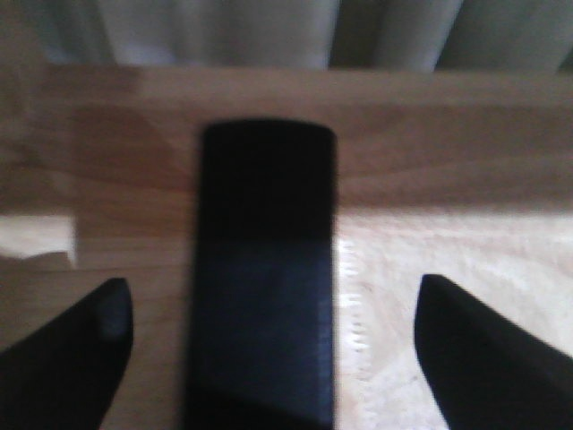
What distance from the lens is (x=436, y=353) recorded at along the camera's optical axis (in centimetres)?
10.0

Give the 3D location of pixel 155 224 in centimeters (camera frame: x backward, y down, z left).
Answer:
(-19.0, 1.2, 5.1)

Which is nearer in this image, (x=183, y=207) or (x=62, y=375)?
(x=62, y=375)

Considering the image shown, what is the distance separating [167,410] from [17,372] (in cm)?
9.6

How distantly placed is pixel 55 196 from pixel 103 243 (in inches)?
1.29

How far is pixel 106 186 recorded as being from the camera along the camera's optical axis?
0.651 feet

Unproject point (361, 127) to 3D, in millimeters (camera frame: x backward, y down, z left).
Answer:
(-222, -35, -44)

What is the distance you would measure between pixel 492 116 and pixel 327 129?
13.0 centimetres

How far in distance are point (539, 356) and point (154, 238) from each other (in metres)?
0.147

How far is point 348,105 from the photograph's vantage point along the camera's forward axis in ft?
0.756

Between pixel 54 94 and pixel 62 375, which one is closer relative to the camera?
pixel 62 375

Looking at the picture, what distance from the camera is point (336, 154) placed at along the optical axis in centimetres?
20.5

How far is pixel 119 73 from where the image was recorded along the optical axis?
0.773 ft

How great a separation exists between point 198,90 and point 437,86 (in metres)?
0.128

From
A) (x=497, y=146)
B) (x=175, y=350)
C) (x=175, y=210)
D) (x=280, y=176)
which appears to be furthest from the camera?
(x=497, y=146)

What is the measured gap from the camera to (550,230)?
7.72 inches

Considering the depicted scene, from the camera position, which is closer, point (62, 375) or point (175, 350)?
point (62, 375)

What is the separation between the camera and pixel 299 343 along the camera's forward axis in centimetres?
11.9

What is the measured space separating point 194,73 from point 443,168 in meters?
0.137

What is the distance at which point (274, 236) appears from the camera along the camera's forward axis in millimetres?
132

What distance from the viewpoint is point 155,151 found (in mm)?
210

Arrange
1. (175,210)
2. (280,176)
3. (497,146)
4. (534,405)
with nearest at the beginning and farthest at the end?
(534,405) → (280,176) → (175,210) → (497,146)

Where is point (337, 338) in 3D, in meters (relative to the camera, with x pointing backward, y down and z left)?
(-0.168, 0.054, -0.024)
